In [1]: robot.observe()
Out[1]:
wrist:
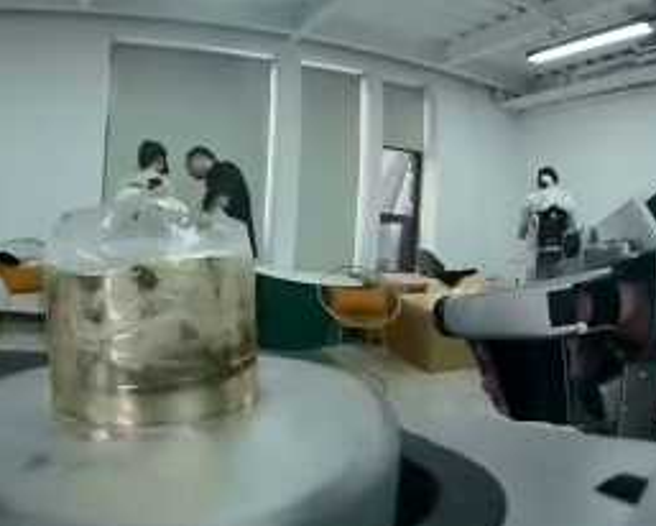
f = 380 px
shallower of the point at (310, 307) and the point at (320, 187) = the point at (310, 307)
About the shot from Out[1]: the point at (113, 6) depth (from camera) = 7.7 feet
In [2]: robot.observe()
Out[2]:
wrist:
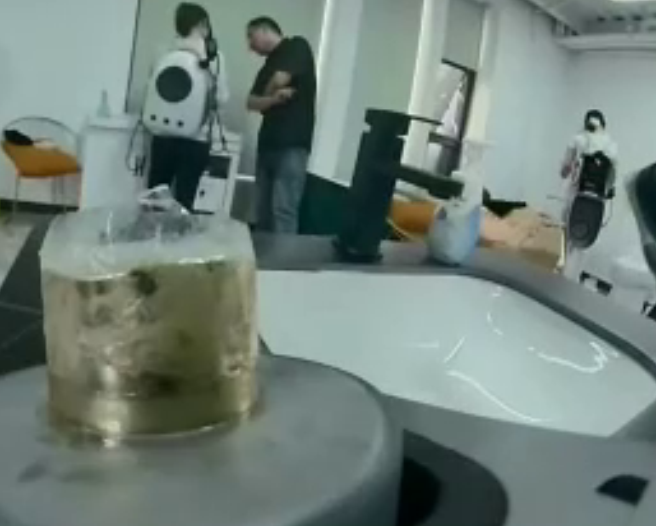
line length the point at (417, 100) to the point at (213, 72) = 8.1 feet
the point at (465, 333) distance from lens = 1.6 feet
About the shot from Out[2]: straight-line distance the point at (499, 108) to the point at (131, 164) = 12.6 feet
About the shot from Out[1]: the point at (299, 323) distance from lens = 10.0 feet
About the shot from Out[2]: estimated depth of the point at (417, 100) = 12.0 feet
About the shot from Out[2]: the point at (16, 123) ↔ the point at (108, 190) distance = 3.3 feet
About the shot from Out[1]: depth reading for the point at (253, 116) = 11.4 feet
